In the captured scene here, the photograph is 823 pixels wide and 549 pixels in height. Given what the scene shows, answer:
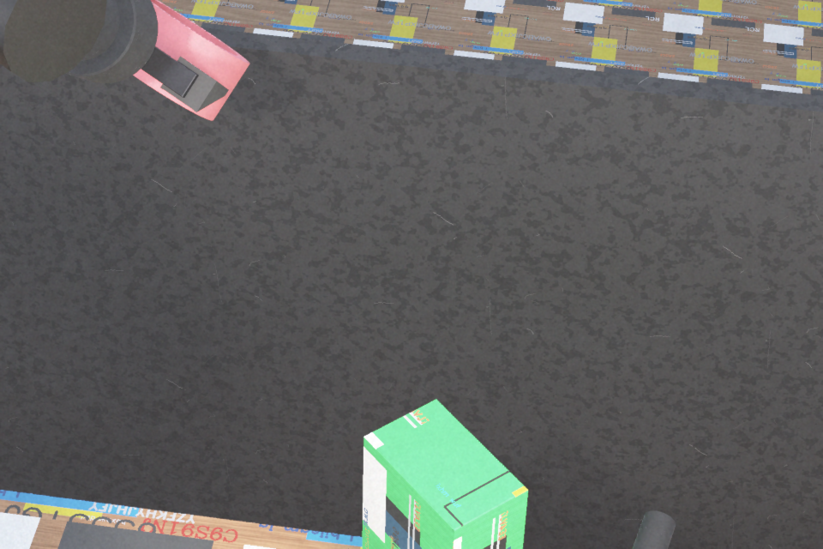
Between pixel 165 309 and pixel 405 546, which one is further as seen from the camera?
pixel 165 309

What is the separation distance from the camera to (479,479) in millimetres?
1397

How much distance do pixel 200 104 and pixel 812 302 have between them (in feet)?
1.97

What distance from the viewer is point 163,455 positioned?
196.6 centimetres

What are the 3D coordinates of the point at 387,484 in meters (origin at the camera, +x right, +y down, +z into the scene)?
(-0.016, 0.140, 1.424)

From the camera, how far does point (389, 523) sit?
1446 millimetres

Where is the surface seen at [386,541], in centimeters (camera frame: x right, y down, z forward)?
(-1.7, 18.3, 146.3)

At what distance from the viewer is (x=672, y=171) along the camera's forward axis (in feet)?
5.42

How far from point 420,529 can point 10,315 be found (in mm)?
599

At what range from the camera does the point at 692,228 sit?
5.539 feet

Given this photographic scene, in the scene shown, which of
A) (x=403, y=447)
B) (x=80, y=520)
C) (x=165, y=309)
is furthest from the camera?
(x=165, y=309)

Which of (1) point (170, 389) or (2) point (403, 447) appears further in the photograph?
(1) point (170, 389)

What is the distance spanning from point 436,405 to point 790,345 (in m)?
0.43

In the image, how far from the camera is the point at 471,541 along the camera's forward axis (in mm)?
1387

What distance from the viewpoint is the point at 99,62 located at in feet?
4.32

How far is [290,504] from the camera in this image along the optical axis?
1.99 metres

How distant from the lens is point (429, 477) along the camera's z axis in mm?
1398

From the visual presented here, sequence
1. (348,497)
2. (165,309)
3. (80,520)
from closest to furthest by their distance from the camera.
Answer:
1. (80,520)
2. (165,309)
3. (348,497)

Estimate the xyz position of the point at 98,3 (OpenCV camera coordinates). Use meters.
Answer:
(-0.177, -0.153, 1.202)

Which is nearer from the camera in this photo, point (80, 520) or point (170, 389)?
point (80, 520)

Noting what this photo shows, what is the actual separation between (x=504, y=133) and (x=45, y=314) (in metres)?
0.47

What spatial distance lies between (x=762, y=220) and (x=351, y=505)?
0.52m

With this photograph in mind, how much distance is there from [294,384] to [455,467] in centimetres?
49.1
